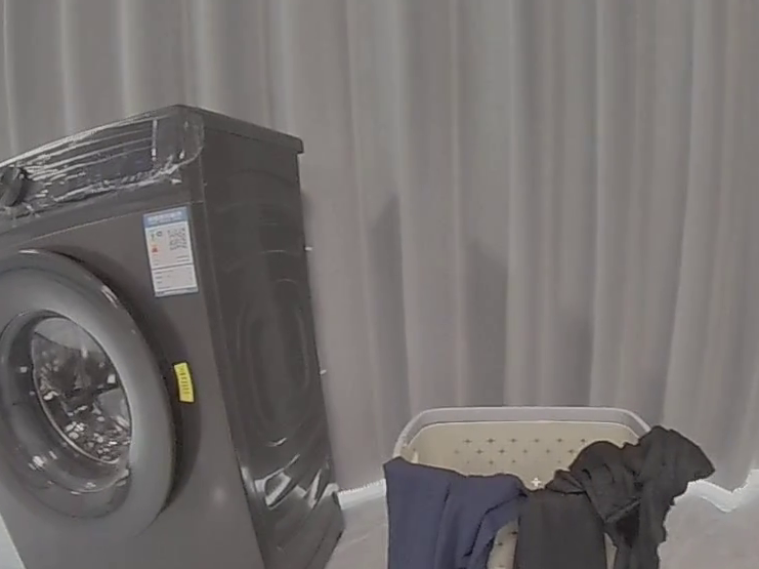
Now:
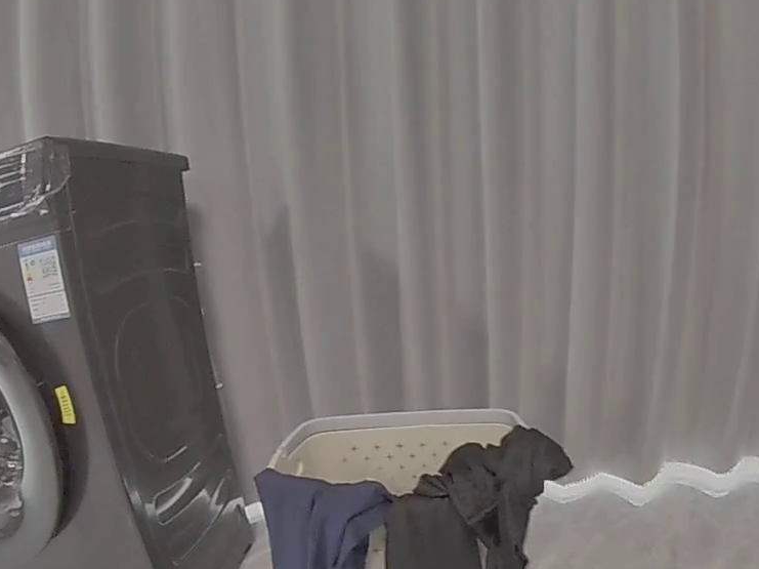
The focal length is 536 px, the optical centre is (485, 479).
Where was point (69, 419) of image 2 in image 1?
[186, 397]
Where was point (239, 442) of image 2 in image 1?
[335, 429]
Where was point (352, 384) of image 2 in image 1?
[451, 378]
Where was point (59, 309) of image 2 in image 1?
[186, 282]
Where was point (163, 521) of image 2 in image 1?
[271, 505]
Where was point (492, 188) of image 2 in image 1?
[604, 187]
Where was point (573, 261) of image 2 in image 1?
[679, 265]
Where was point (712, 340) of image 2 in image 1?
out of view
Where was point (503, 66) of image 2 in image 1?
[618, 66]
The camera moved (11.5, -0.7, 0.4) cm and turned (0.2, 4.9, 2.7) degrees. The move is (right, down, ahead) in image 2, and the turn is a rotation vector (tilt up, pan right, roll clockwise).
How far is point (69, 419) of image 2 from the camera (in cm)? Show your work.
Match in image 1: (186, 397)
Lens distortion: too large to triangulate
Depth ≈ 64.6 cm
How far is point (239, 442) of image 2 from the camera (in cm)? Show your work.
Match in image 1: (335, 429)
Lens distortion: too large to triangulate
Depth ≈ 124.0 cm
